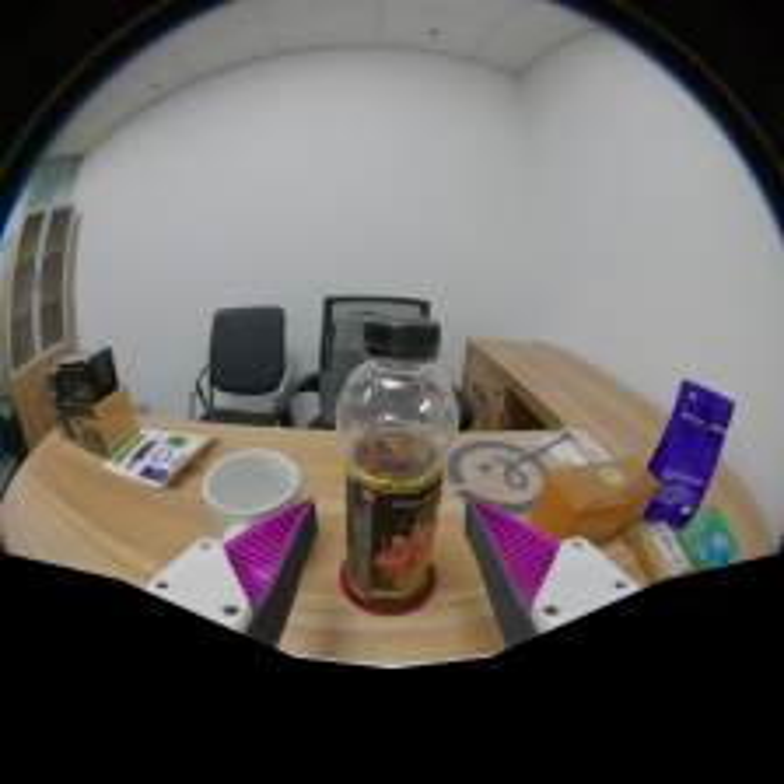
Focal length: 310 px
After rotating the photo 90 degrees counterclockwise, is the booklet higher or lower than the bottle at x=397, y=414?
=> Lower.
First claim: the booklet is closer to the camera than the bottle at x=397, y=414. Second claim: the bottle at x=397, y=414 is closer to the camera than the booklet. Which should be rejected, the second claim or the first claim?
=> The first claim.
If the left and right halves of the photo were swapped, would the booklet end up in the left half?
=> No.
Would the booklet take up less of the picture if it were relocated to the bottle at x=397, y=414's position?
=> No.
